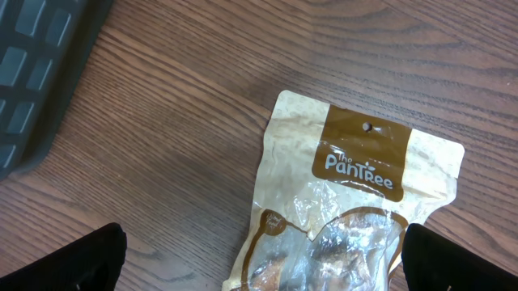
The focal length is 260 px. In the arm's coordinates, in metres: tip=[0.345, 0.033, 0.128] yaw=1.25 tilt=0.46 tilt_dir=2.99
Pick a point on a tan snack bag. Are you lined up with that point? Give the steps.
Tan snack bag: pixel (358, 174)
Going straight down, the gripper lands at: (270, 187)
Error right in the image ≈ 0.066 m
Error up in the image ≈ 0.013 m
Image right, in the arm's axes = (cos(yaw), sin(yaw)) = (cos(1.25), sin(1.25)) = (0.315, 0.949)
Image up, in the arm's axes = (-sin(yaw), cos(yaw)) = (-0.949, 0.315)
Move = error right × image right + error up × image up = 0.066 × (0.315, 0.949) + 0.013 × (-0.949, 0.315) = (0.008, 0.067) m
New position = tip + move = (0.345, 0.033) + (0.008, 0.067) = (0.353, 0.100) m
Distance to move = √(0.008² + 0.067²) = 0.067 m
Lined up (within 0.02 m)? 0.067 ≥ 0.02, so no
